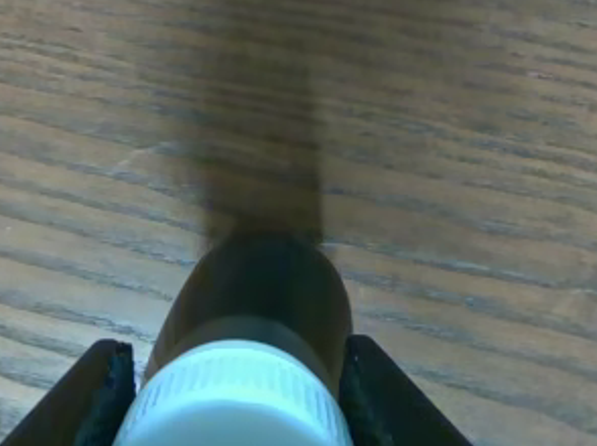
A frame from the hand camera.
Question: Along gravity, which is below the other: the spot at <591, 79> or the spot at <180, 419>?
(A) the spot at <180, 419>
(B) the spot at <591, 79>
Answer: B

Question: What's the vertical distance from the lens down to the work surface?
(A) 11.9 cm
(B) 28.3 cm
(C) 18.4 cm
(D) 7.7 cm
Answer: C

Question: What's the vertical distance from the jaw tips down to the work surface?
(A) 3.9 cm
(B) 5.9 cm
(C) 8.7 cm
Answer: C

